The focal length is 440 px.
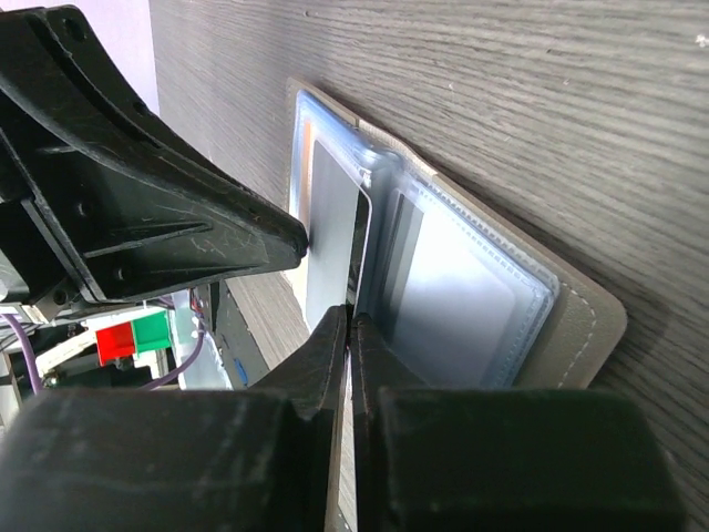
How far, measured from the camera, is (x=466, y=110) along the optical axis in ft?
0.355

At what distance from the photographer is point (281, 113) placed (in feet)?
0.704

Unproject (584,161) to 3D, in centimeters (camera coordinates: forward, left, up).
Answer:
(8.3, -4.4, 2.0)

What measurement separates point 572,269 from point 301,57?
0.494 ft

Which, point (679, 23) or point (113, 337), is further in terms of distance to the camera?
point (113, 337)

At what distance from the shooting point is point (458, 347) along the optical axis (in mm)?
113

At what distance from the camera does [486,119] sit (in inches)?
4.05

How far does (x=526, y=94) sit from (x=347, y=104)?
0.263 ft

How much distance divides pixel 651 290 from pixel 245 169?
253mm

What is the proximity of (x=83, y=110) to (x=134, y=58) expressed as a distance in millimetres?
592

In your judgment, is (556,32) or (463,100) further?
(463,100)

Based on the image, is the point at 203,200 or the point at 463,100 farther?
the point at 203,200

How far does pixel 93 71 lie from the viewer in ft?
0.497

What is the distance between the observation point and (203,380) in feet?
1.912

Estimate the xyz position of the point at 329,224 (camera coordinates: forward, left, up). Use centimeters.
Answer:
(15.8, 1.0, 1.5)

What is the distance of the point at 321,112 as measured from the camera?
0.520 ft

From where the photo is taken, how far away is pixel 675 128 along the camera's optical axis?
6.9 cm
